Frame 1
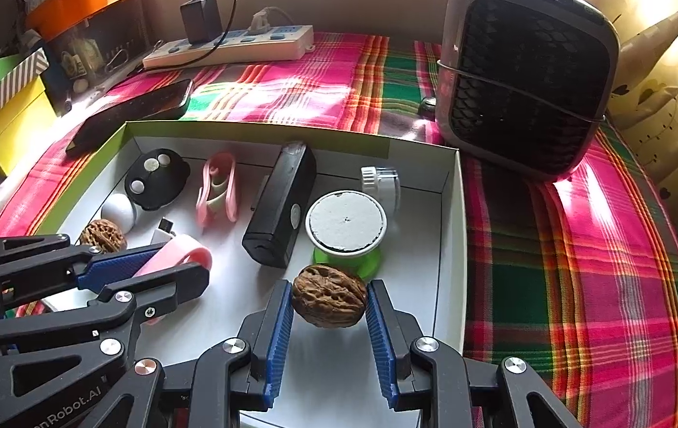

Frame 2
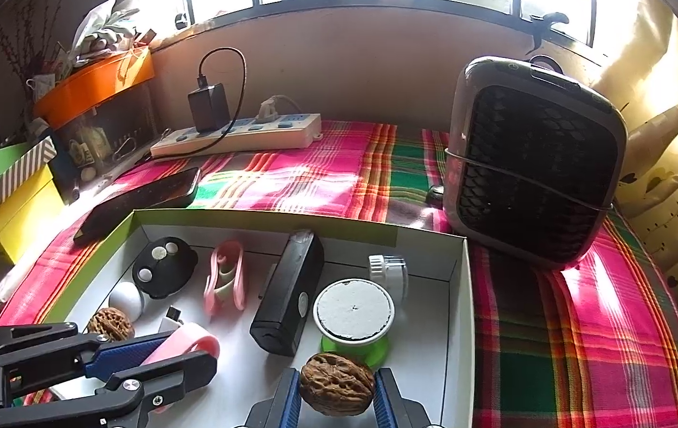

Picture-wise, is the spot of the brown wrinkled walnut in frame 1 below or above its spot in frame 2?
above
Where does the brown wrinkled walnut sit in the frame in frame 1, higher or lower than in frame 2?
higher
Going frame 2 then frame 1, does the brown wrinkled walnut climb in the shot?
yes
